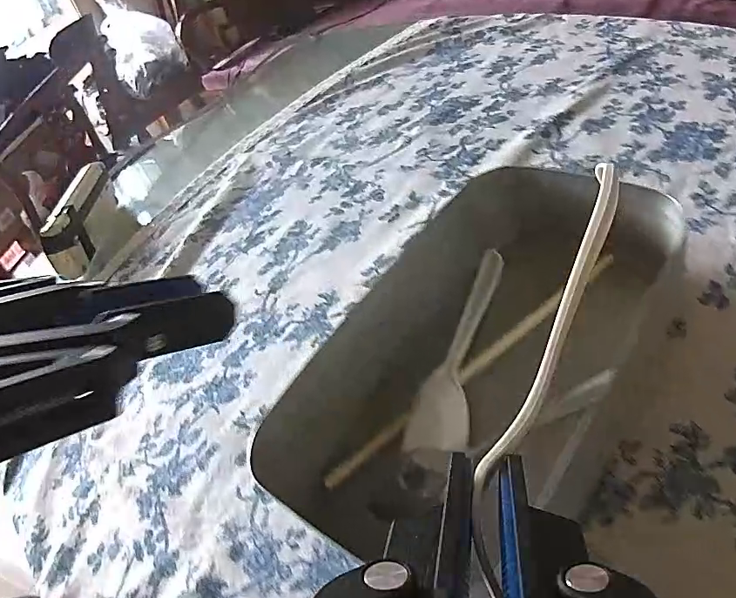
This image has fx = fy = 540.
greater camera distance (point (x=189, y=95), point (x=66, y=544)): point (x=189, y=95)
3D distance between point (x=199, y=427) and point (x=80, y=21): 123 centimetres
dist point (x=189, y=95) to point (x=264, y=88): 109 centimetres
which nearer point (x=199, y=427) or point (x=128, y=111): point (x=199, y=427)
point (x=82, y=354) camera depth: 13 centimetres
